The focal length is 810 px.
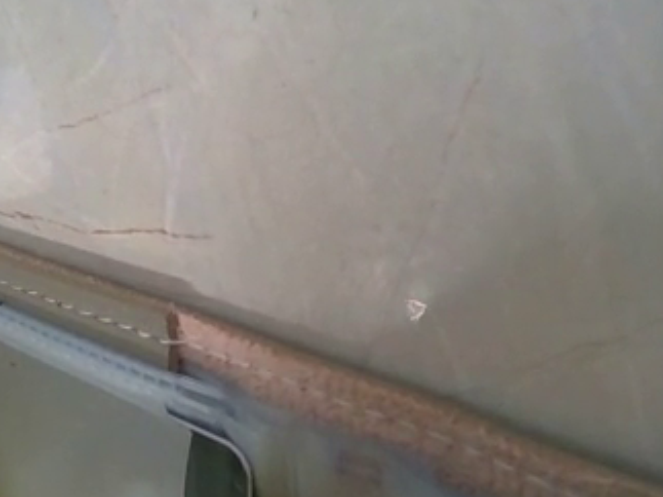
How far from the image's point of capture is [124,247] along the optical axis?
3.35 inches

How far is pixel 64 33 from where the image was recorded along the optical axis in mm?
80

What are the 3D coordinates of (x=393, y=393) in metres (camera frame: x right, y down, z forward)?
(0.005, 0.013, 0.070)

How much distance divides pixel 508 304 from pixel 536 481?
0.014 meters

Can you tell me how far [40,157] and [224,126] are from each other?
2.7cm

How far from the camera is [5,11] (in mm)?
83

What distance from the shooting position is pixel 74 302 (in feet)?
0.292

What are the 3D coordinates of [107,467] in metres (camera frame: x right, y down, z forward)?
(-0.027, 0.026, 0.093)

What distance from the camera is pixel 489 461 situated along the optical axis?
66 millimetres

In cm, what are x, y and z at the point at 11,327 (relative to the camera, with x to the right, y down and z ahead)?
(-3.9, 1.0, 9.5)

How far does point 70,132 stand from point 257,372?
0.106 feet

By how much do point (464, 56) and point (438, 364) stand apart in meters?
0.025

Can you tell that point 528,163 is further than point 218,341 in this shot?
No

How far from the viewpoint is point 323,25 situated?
6.4cm

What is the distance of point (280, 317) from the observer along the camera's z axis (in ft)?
0.251

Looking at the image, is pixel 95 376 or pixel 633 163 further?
pixel 95 376

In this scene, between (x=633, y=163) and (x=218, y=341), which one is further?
(x=218, y=341)

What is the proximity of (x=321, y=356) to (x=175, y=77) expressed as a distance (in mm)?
29

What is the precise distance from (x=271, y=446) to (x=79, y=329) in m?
0.028

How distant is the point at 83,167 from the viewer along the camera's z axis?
84 mm

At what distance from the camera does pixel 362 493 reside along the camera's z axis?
0.244 ft
